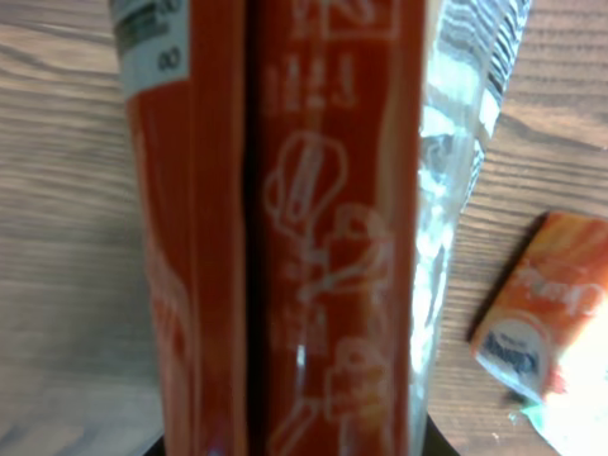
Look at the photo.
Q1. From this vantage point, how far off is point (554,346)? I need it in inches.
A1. 6.1 inches

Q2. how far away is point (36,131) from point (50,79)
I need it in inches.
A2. 0.8 inches

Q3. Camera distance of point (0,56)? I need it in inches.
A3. 5.7 inches

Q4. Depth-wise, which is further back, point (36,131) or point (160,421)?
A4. point (160,421)

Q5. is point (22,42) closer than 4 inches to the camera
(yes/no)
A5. no

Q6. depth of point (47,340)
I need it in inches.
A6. 6.5 inches

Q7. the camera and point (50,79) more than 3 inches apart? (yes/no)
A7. yes

